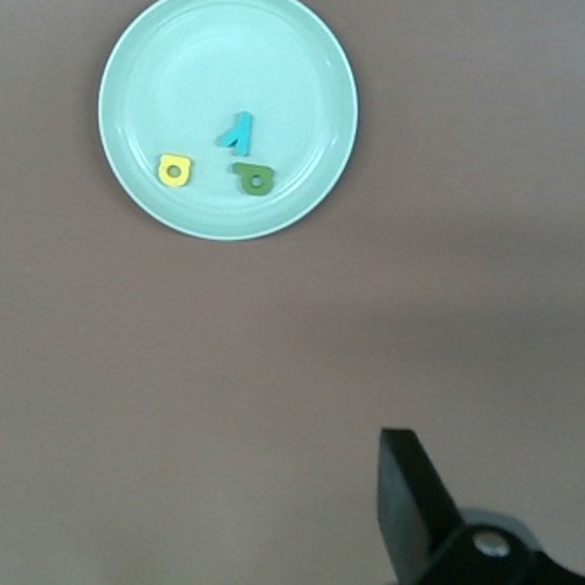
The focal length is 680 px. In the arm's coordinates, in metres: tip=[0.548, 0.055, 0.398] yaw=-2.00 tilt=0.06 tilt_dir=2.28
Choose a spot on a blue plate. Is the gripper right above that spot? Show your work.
Blue plate: at (228, 87)
Spot straight below the gripper: (224, 183)
Gap right in the picture ~ 0.004 m
Gap up in the picture ~ 0.078 m
Picture right, in the arm's axes = (cos(yaw), sin(yaw)) = (cos(-2.00), sin(-2.00)) = (-0.416, -0.909)
Picture up, in the arm's axes = (-sin(yaw), cos(yaw)) = (0.909, -0.416)
Move = gap right * picture right + gap up * picture up = 0.004 * (-0.416, -0.909) + 0.078 * (0.909, -0.416) = (0.069, -0.036) m
Target = tip + move = (0.548, 0.055) + (0.069, -0.036) = (0.617, 0.019) m
Length of the move = sqrt(0.069**2 + (-0.036)**2) = 0.078 m
Lined up (within 0.02 m)? 0.078 >= 0.02, so no
